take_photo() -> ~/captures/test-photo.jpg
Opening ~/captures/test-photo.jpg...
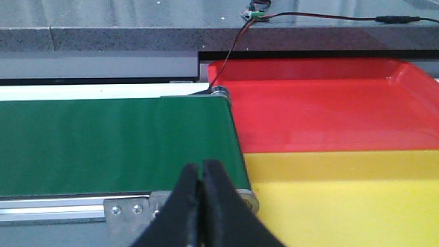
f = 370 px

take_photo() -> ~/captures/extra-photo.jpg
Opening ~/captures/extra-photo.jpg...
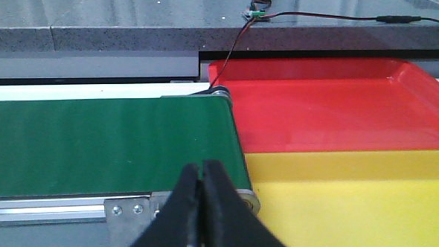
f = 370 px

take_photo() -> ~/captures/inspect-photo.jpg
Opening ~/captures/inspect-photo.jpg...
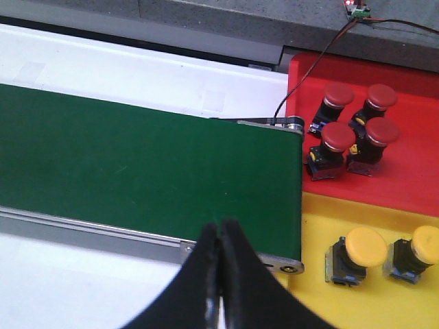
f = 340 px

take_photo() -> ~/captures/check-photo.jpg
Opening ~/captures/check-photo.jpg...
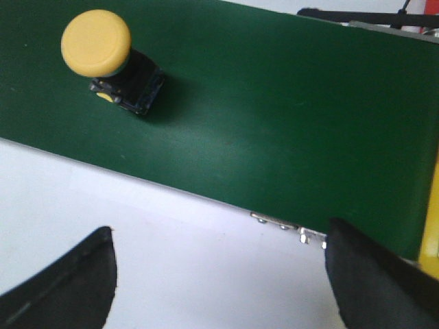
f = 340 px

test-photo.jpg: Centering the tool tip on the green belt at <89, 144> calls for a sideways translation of 0.101 meters to the left.
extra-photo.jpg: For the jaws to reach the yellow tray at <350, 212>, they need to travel 0.137 meters to the right, 0.155 meters down and 0.186 meters forward.
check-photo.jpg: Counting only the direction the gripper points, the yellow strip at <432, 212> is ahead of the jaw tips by 0.105 meters.
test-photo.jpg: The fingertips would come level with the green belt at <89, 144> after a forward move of 0.190 meters.
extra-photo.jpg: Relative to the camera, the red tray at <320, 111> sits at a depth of 0.516 meters.
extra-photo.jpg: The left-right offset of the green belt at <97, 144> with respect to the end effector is 0.095 meters to the left.
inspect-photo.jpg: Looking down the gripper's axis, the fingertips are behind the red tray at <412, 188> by 0.295 meters.
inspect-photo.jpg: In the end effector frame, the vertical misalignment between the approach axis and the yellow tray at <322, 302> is 0.189 meters down.
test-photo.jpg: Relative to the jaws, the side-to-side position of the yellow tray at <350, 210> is 0.138 meters to the right.
